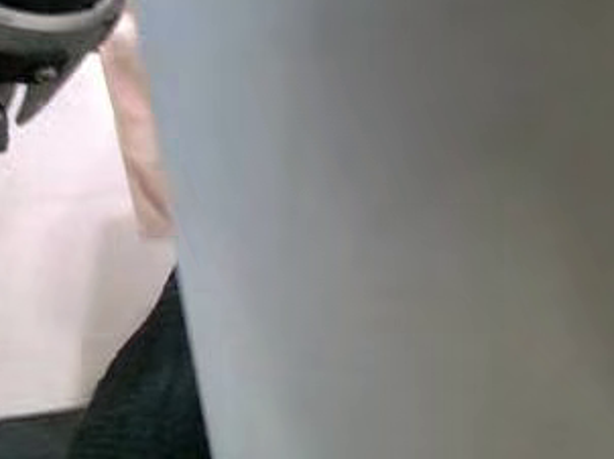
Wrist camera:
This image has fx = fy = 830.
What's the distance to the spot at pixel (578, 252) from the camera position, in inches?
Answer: 2
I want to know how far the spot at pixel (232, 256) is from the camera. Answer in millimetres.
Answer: 57
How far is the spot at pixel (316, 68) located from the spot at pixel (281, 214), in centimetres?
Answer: 1
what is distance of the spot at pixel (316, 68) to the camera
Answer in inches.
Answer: 2
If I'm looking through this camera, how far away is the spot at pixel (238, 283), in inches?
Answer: 2
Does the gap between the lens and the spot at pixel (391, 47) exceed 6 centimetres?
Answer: No
